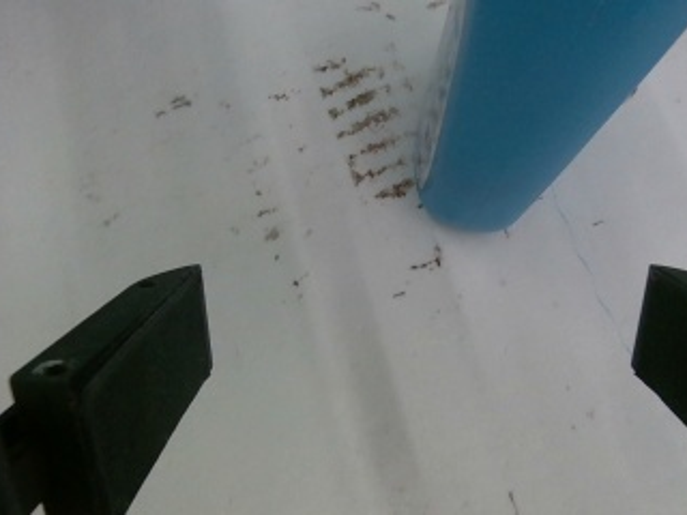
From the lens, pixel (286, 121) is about 20.6 centimeters away.
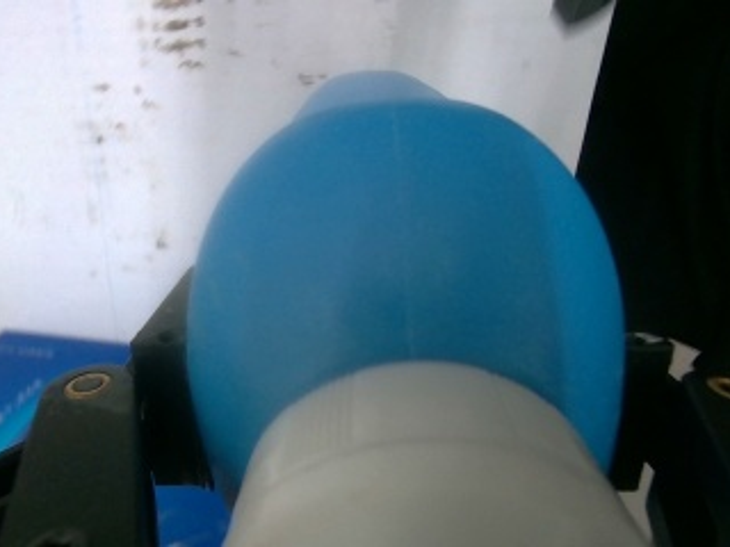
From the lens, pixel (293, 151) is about 7.3 centimeters away.
